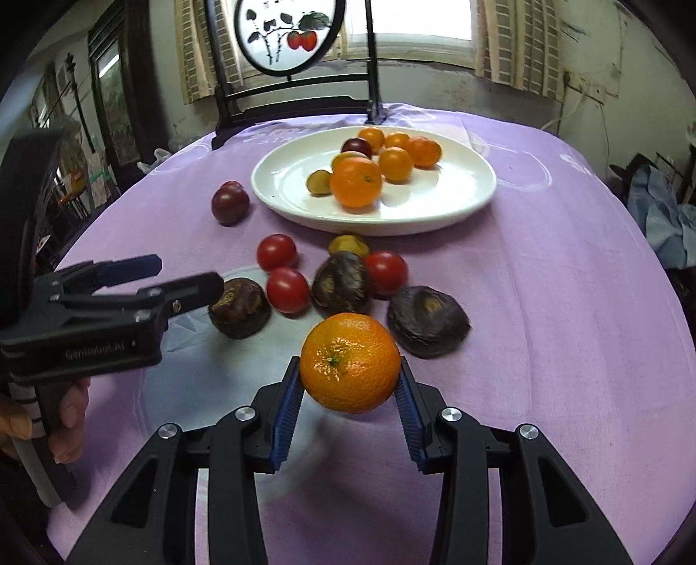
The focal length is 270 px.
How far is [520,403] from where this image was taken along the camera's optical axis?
0.12 m

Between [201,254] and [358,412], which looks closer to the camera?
[358,412]

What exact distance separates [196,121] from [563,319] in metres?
1.71

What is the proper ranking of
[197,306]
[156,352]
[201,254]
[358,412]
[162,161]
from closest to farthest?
[156,352]
[358,412]
[197,306]
[201,254]
[162,161]

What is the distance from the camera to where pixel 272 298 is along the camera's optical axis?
164mm

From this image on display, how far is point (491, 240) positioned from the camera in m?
0.20

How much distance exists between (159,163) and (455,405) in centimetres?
141.7

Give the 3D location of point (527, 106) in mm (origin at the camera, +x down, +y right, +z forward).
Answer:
(-745, 699, 675)

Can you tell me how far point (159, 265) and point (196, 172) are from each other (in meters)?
0.28

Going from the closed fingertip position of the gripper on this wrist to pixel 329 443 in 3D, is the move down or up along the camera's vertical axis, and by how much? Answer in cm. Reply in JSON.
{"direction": "down", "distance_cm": 3.8}

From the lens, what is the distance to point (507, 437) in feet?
0.22

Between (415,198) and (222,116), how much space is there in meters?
0.52

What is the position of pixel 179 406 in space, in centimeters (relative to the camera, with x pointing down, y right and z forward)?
(6.9, -10.6, 13.3)

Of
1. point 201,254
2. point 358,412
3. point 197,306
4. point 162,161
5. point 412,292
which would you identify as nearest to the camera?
point 358,412

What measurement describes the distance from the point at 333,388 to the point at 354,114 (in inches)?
19.95

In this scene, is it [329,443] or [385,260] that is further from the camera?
[385,260]

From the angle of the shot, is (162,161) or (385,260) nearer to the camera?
(385,260)

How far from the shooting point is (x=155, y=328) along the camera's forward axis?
0.260 feet

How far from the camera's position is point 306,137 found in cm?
31.6

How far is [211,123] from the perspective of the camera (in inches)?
43.03

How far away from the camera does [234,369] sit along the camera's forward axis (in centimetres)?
15.0

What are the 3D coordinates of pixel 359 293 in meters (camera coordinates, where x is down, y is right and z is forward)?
(-0.001, 0.005, 0.145)

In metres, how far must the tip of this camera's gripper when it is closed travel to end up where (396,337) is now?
0.03

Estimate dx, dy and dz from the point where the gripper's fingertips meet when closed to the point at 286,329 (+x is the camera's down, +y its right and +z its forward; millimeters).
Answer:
(-15, -41, 37)

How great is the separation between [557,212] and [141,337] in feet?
1.17

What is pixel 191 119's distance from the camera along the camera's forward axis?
108.1 centimetres

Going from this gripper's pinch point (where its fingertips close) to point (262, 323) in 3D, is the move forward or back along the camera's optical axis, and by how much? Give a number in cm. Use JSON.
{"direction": "forward", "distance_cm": 3.6}
